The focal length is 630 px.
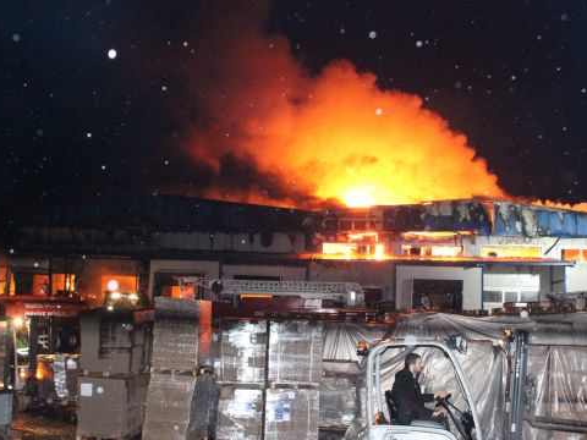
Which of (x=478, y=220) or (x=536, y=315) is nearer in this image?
(x=536, y=315)

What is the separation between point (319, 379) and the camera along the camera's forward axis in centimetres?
1038

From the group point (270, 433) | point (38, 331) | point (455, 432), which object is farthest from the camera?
point (38, 331)

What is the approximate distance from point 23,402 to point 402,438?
9149 mm

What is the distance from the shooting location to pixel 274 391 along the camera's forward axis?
10.2m

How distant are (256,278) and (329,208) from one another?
13.0 feet

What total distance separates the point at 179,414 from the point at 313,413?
2156mm

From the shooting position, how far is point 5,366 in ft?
29.7

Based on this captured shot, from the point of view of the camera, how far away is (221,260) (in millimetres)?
23122

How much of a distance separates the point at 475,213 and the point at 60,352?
46.9 ft

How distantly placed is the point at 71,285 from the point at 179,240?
467 centimetres

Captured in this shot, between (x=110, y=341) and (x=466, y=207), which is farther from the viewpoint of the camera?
(x=466, y=207)

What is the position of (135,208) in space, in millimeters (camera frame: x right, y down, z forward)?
(-6184, -453, 24616)

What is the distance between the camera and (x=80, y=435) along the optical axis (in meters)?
10.4

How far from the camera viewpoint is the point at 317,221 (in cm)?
2325

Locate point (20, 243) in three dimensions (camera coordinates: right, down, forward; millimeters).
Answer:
(-10845, 948, 25079)

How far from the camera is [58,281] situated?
82.5ft

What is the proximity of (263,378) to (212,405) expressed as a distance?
1048mm

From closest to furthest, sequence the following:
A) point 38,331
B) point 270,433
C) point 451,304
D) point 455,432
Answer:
1. point 455,432
2. point 270,433
3. point 38,331
4. point 451,304

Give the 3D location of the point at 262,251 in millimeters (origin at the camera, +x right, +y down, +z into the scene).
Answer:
(-1170, 1174, 23615)

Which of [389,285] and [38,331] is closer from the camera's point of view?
[38,331]

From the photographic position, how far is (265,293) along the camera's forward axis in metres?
13.9

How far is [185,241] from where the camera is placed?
2390cm
